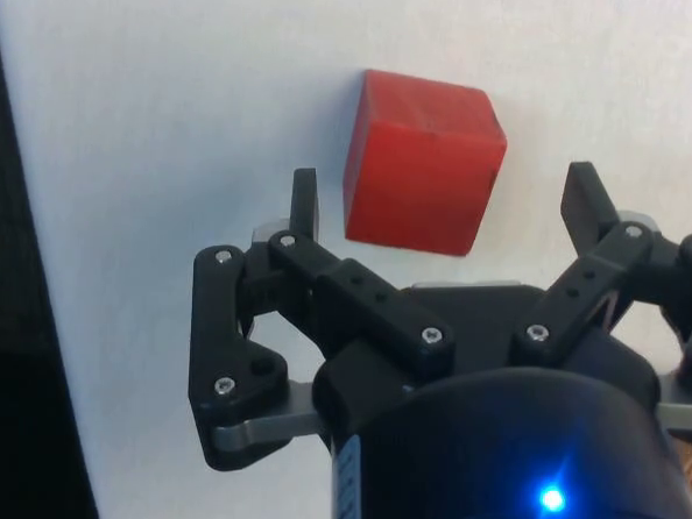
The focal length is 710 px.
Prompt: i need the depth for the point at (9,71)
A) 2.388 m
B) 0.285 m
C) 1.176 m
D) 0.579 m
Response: B

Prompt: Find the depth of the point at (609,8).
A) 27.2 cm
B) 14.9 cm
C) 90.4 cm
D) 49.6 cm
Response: A

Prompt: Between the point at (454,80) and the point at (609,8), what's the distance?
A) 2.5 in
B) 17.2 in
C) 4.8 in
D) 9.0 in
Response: A

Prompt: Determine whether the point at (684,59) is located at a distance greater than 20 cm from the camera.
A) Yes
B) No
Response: A

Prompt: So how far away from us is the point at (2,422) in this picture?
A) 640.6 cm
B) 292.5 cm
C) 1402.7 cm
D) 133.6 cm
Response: D

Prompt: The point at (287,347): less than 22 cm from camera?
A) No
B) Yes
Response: A

